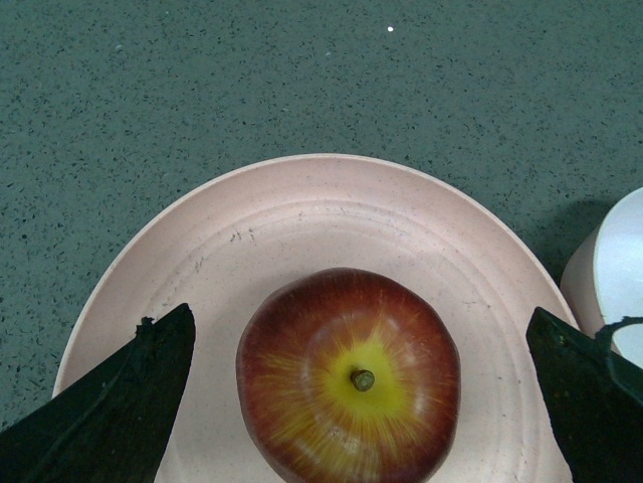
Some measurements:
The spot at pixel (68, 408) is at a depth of 6.6 cm.
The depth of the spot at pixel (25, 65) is 25.6 cm.
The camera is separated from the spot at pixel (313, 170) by 20.5 cm.
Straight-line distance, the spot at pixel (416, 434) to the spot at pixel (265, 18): 28.4 cm.
